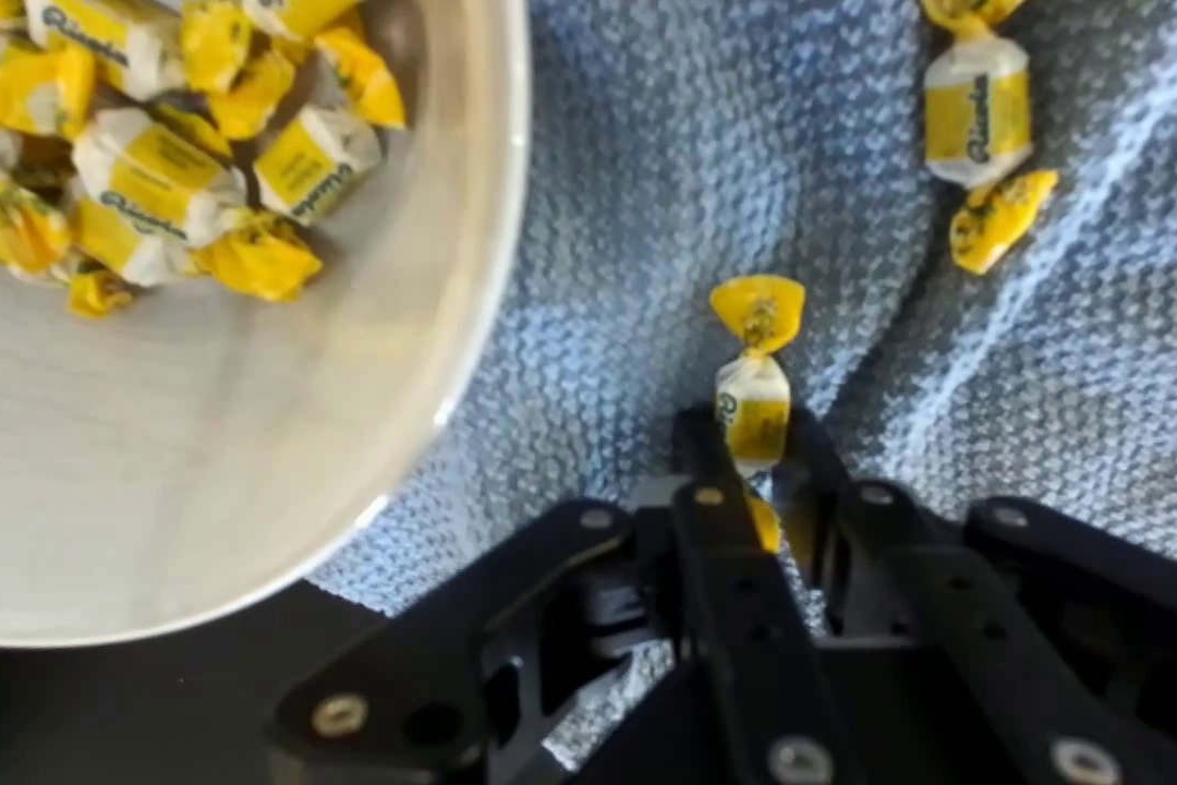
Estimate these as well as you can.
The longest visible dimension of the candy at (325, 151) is 2 centimetres.
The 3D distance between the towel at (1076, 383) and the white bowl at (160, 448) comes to 18 centimetres.
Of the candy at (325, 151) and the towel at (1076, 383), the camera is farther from the towel.
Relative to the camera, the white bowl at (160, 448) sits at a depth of 14 centimetres.
